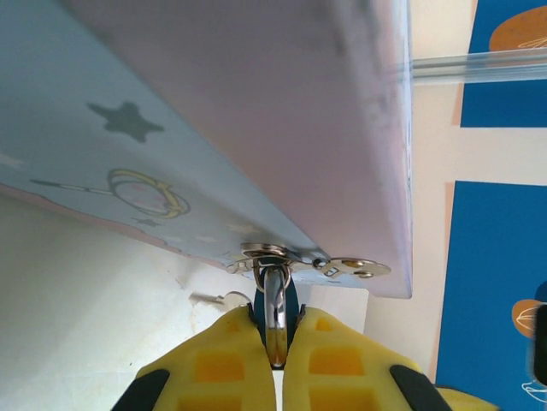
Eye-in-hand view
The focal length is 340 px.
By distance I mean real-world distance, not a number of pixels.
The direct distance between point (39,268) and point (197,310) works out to 0.076 metres.
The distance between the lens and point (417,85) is 0.722 metres.
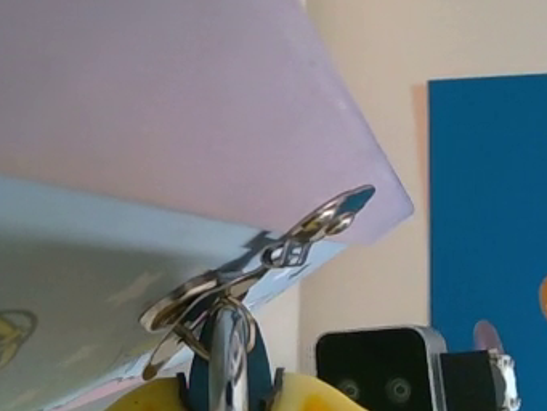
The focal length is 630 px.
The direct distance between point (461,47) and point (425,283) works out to 0.256 metres.
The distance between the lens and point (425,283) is 0.665 metres.
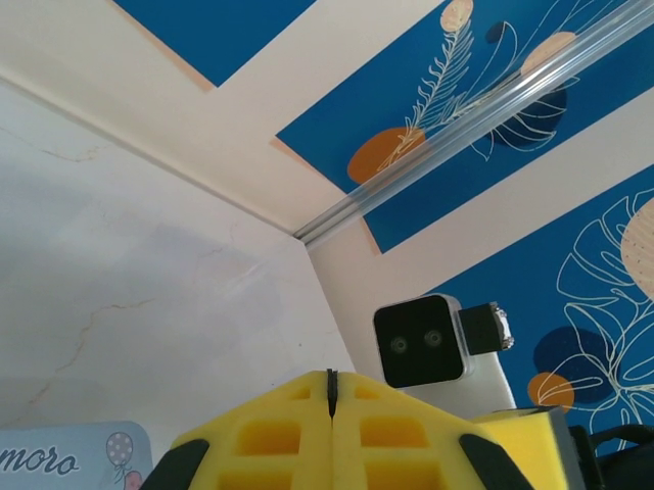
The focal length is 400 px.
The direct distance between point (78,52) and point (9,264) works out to 0.252 metres.
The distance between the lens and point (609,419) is 0.556 metres.
